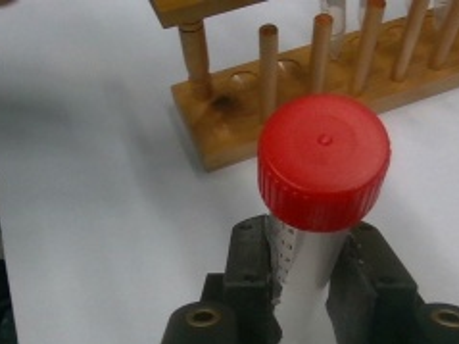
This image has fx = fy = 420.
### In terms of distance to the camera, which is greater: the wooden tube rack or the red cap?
the wooden tube rack

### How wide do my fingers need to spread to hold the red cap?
1.6 cm

